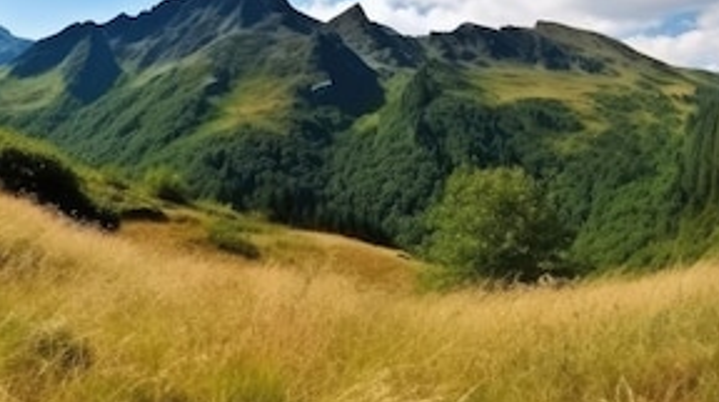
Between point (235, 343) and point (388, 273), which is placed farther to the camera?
point (388, 273)

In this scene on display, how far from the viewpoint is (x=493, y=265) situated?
222ft

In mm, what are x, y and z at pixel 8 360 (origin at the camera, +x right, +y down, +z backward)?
(-1780, 807, -4795)

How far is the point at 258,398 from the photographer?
4.81 meters

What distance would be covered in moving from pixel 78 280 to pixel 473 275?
59.4 meters

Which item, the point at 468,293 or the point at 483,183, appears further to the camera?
the point at 483,183

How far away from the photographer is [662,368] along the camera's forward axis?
19.7 ft

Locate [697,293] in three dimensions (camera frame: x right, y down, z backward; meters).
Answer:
(3.35, 0.91, -9.66)

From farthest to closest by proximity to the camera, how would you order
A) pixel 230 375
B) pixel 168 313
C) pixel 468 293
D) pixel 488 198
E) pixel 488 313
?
pixel 488 198, pixel 468 293, pixel 488 313, pixel 168 313, pixel 230 375

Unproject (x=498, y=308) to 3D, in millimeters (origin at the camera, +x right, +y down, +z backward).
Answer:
(1302, 1006, -9120)

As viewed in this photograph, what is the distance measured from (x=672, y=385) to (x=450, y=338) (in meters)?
1.54

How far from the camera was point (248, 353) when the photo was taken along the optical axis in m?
5.40

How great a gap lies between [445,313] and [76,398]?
4195 millimetres

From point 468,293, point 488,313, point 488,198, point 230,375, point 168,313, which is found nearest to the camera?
point 230,375

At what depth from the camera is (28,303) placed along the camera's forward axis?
597 centimetres

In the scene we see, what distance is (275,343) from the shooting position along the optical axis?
5.63 meters

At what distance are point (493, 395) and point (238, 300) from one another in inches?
102

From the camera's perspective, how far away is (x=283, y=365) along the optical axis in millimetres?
5224

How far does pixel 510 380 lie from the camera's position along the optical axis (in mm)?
5491

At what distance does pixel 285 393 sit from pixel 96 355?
1140mm

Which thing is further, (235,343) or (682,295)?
(682,295)

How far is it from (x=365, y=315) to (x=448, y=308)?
1.90 metres

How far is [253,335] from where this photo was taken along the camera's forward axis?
5.87m
